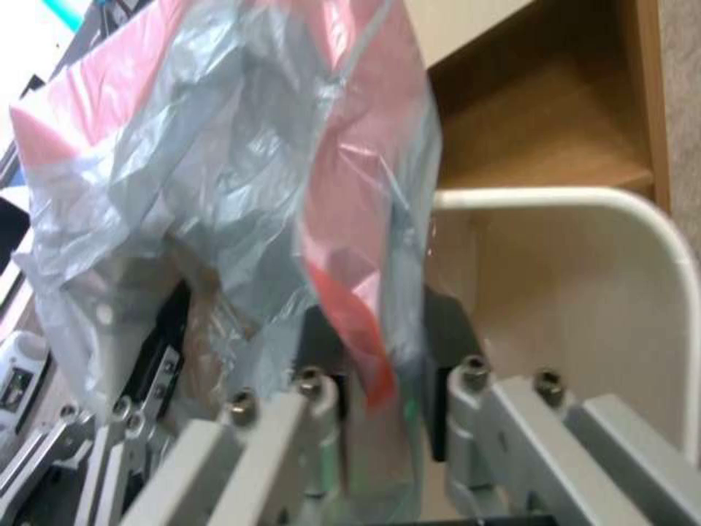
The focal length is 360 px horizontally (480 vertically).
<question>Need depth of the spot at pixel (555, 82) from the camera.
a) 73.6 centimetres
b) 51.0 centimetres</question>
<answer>b)</answer>
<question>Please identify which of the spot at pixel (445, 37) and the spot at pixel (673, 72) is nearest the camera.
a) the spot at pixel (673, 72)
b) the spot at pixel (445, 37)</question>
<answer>b)</answer>
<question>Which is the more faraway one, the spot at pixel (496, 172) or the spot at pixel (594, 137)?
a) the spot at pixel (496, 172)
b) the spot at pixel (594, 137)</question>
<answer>a)</answer>
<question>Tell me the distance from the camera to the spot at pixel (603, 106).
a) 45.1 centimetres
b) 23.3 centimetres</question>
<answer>a)</answer>
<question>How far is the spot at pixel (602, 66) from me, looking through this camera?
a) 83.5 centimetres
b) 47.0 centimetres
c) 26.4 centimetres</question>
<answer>b)</answer>
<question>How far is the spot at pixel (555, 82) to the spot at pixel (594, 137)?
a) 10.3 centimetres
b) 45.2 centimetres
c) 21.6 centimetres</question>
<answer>a)</answer>
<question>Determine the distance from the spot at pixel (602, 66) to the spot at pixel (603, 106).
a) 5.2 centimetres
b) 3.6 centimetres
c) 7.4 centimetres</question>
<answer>a)</answer>
